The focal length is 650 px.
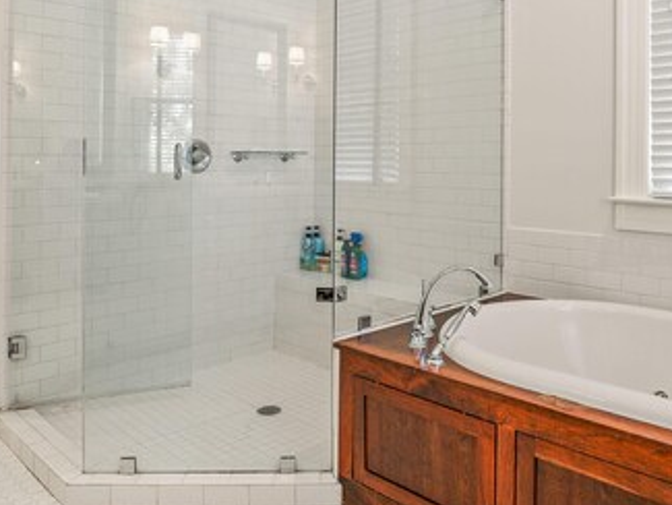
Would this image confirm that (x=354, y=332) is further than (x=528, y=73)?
No

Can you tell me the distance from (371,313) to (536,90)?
1259 mm

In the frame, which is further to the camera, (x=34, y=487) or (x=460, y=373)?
(x=34, y=487)

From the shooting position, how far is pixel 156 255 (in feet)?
9.29

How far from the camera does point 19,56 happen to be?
2.88m

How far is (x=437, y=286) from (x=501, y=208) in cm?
54

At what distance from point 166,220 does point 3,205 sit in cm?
72

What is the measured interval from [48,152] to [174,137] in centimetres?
69

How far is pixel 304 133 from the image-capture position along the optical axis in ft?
8.85

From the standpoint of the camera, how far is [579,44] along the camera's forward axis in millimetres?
2613

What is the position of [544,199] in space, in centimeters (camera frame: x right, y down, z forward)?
(93, -24, 282)

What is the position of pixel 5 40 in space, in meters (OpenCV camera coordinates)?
(-1.42, -0.92, 2.82)

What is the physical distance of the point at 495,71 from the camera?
2901mm

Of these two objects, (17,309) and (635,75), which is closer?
(635,75)

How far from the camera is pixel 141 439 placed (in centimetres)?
248

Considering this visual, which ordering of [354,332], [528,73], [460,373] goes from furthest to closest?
[528,73]
[354,332]
[460,373]

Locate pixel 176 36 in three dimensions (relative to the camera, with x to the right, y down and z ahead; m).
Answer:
(-0.66, -0.91, 2.70)

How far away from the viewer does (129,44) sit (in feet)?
8.80

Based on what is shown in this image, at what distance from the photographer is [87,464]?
2390mm

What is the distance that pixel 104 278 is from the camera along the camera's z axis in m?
2.75

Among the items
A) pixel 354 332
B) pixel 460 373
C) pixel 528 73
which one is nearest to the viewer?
pixel 460 373

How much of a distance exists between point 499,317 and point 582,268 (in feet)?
1.68

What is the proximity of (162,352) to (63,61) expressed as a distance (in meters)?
1.38
